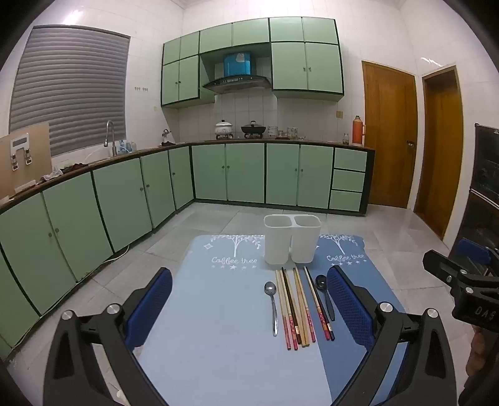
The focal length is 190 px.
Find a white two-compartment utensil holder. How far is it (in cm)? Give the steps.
Pixel: (300, 230)
Edges: (264, 239), (317, 239)
Apparent size = 317 − 264 = 53 px
Physical size ≈ 14.3 cm
Distance from the camera = focal length × physical size / apparent size = 190 × 14.3 / 53 = 51.3 cm
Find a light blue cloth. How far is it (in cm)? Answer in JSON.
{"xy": [210, 349], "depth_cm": 28.4}
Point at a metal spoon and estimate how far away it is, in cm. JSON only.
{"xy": [269, 288], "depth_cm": 43.1}
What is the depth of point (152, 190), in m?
1.64
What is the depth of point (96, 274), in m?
1.08
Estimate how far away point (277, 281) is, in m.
0.46
